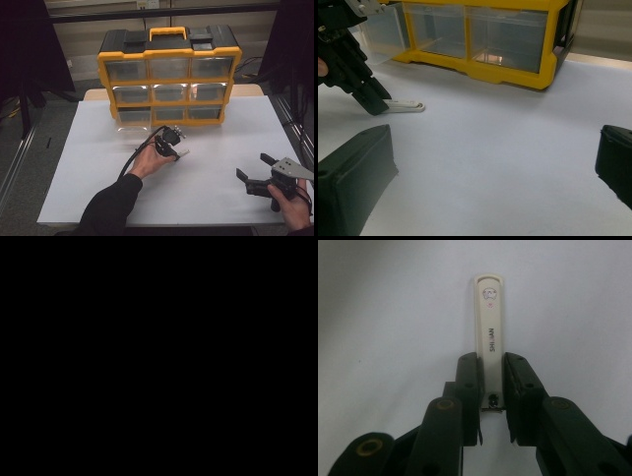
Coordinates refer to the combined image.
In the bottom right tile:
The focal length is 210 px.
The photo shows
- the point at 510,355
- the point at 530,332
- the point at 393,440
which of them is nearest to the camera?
the point at 393,440

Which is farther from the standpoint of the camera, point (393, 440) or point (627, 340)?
point (627, 340)

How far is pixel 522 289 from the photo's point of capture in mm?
119

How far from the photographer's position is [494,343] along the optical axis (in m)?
0.093

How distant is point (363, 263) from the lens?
11.3 centimetres

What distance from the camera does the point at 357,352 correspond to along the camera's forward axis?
0.107 metres

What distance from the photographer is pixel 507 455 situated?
0.107 m

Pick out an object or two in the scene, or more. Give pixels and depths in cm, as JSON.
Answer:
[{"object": "cream nail clipper", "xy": [489, 332], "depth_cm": 9.5}]

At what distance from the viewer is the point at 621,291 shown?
124 mm

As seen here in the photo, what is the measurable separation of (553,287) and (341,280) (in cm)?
11.5

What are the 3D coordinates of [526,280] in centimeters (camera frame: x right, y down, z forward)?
(2.9, -4.3, 11.9)

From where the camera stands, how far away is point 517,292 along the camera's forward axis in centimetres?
11.8

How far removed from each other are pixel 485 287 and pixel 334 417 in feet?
0.318

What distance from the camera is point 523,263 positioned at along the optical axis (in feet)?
0.396

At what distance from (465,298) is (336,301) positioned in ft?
0.223

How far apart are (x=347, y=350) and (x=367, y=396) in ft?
0.085

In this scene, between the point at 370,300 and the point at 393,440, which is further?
the point at 370,300

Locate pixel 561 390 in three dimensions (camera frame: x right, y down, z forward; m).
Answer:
(0.046, 0.017, 0.114)
